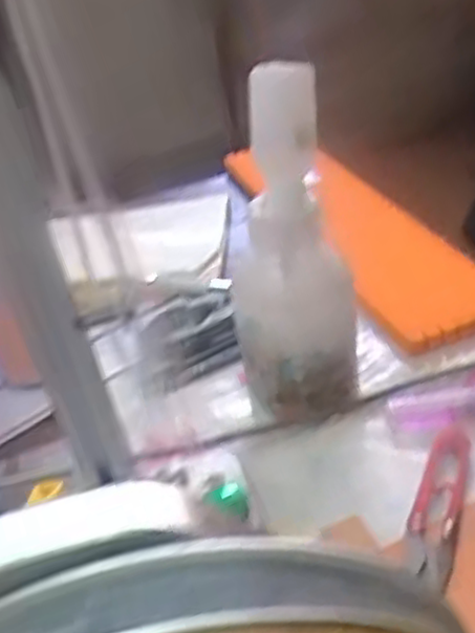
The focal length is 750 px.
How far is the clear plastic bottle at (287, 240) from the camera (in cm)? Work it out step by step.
Opposite edges: (273, 60), (303, 419)
Real size ≈ 19.5 cm
Apparent size = √((303 - 273)² + (419 - 60)²) = 360 px
Depth = focal length · real size / apparent size = 750 · 19.5 / 360 = 40.6 cm
